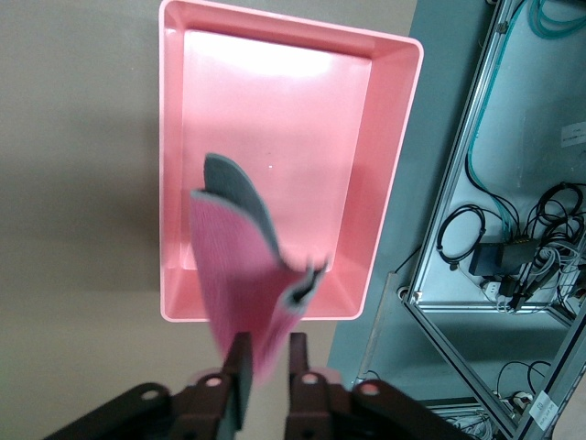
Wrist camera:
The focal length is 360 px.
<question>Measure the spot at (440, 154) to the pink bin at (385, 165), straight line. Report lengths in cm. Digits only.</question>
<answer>104.2</answer>
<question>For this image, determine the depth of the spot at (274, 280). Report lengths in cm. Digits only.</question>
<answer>22.4</answer>
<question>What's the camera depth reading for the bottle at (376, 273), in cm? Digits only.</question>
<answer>not in this picture</answer>
